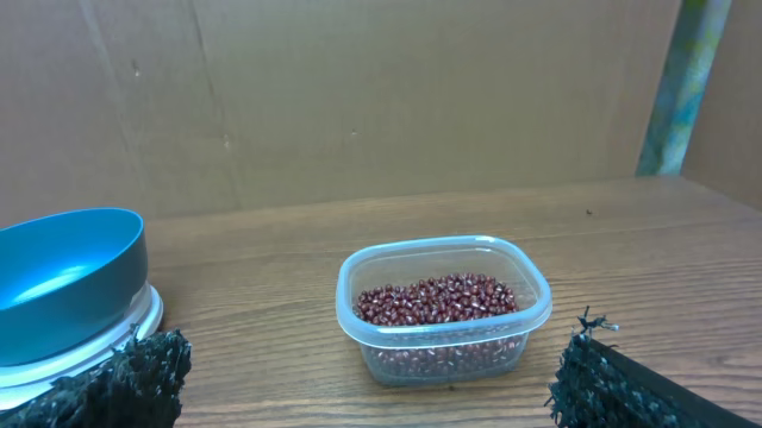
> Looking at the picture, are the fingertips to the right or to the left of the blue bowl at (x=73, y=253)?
Right
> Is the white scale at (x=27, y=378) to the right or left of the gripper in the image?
Left
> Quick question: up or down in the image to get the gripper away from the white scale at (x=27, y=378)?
Up
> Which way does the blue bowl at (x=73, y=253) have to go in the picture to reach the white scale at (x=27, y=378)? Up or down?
Down
